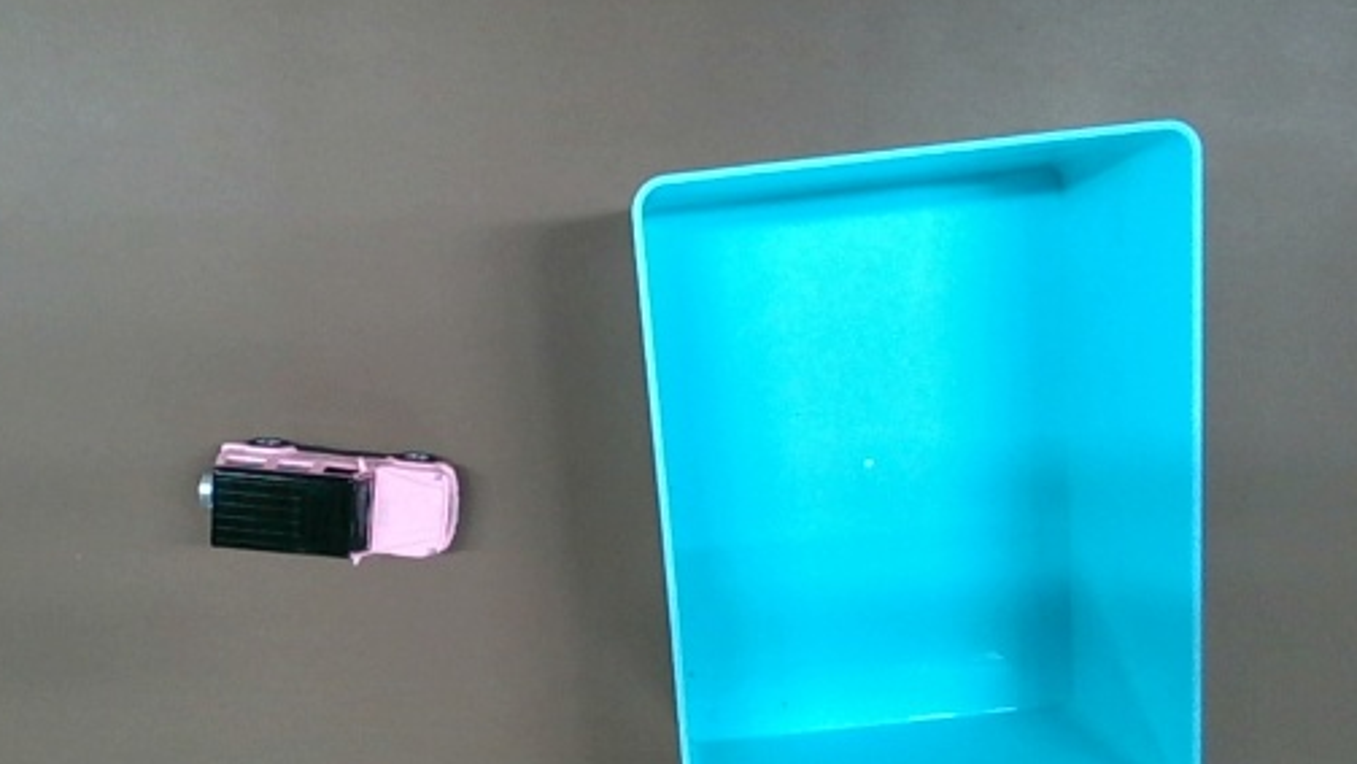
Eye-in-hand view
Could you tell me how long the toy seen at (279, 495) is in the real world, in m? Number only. 0.133
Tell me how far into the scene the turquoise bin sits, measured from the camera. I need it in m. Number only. 0.547
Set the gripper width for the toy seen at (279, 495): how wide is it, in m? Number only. 0.053
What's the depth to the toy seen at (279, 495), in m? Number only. 0.517
